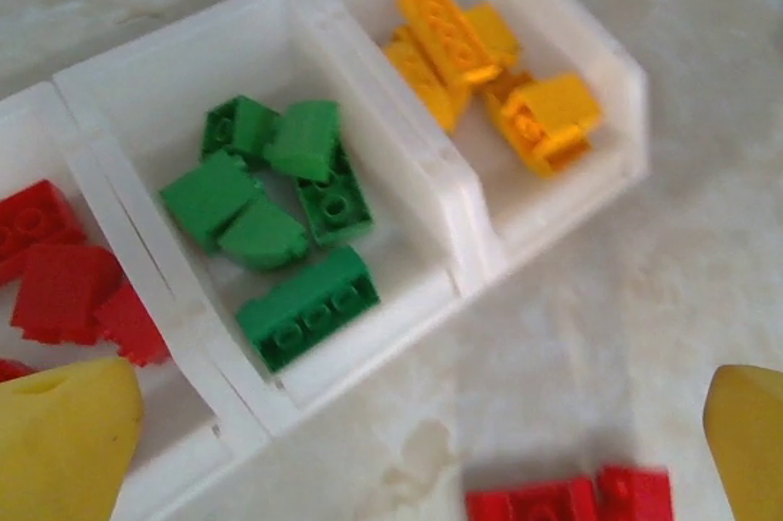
If I stand where the camera is, which way do I move my hand to go from the yellow brick at (493, 29) to the green brick at (309, 306), left or right?
a. left
b. right
Answer:
a. left
Suppose the image is mirrored top-to-bottom; is the green brick at (309, 306) then positioned lower in it than the yellow lego at (461, 58)?
a. yes
b. no
Answer:
b. no
A tray lid slides in from the camera's right side. Which is hidden first: the green brick at (309, 306) or the yellow brick at (493, 29)?
a. the yellow brick
b. the green brick
Answer:
a. the yellow brick
